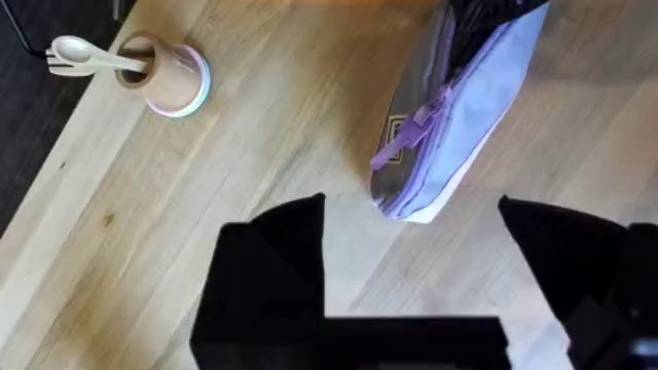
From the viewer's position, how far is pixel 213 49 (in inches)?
16.41

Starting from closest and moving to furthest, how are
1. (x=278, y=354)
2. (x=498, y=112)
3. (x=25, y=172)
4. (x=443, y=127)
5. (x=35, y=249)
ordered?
(x=278, y=354) < (x=443, y=127) < (x=498, y=112) < (x=35, y=249) < (x=25, y=172)

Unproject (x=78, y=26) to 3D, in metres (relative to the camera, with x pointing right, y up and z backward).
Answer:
(-0.974, 0.641, -1.474)

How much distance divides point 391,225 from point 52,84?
65.88 inches

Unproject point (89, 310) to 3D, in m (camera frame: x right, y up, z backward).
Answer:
(-0.276, -0.143, -0.438)

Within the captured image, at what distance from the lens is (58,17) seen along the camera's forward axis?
59.30 inches

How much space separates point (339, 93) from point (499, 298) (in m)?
0.241

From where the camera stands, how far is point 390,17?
0.368 m

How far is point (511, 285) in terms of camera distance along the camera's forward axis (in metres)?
0.325

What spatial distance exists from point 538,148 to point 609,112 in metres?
0.062

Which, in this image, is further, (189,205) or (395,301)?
(189,205)

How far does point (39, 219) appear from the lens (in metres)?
0.465

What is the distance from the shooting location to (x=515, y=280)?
12.78 inches

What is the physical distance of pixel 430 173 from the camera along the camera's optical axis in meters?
0.275

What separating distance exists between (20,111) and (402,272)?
182.1 centimetres

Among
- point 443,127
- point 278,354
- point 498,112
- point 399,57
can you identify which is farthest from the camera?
point 399,57

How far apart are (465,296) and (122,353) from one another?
376mm

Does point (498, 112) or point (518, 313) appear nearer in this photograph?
point (498, 112)

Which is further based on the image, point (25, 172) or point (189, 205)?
point (25, 172)

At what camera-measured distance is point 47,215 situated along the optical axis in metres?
0.462

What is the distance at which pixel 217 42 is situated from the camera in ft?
1.366

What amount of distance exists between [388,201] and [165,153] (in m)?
0.267

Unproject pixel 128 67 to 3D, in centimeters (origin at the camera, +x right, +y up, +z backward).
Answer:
(-19.1, 11.7, -36.1)
